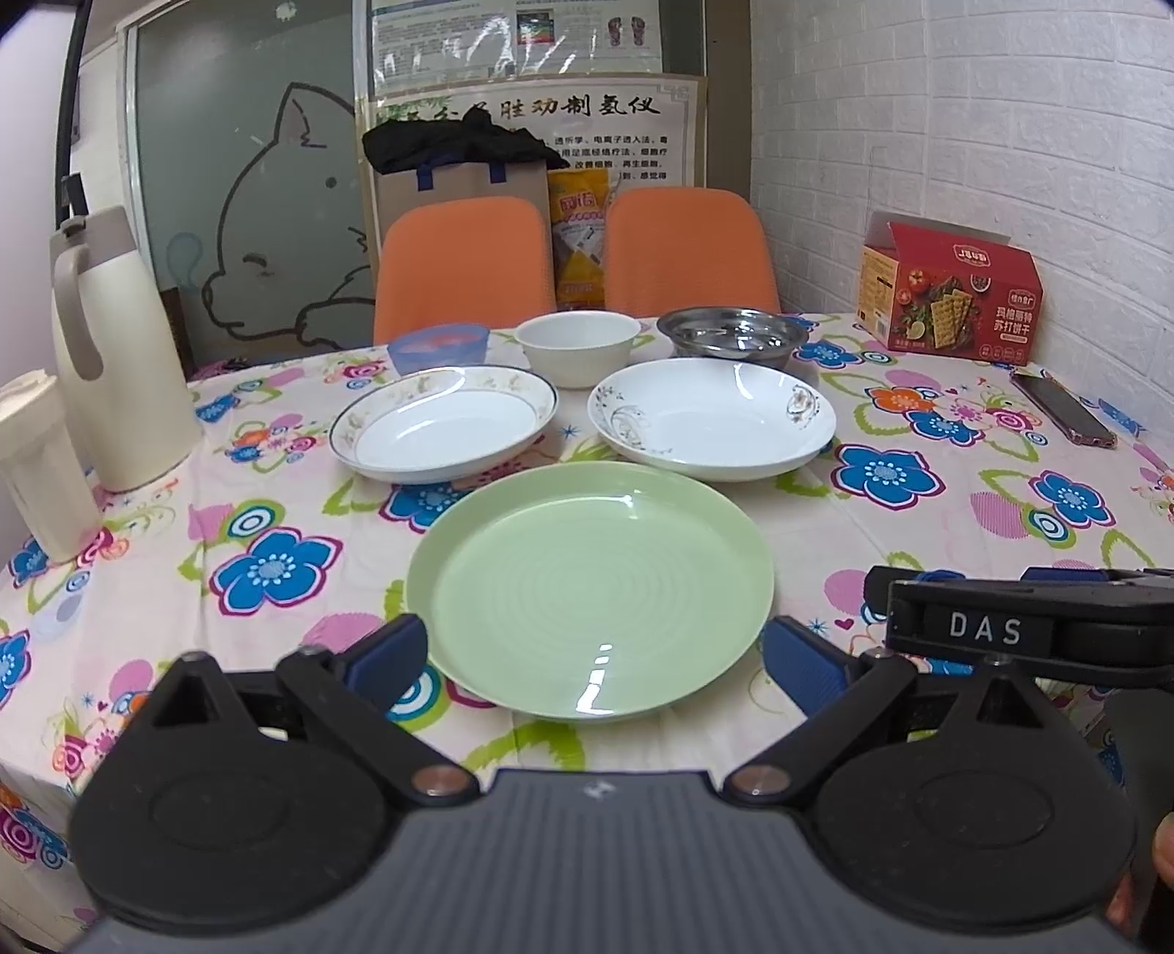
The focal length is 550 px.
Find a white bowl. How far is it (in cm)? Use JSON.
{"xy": [580, 332], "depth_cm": 52.9}
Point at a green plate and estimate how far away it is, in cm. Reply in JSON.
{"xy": [572, 591], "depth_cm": 27.2}
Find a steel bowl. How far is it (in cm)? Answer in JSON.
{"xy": [743, 329], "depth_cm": 52.2}
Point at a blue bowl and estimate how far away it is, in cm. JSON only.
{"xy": [458, 352], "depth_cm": 46.5}
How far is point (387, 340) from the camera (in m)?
0.991
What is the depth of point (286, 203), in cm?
124.4
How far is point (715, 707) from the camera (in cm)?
21.3
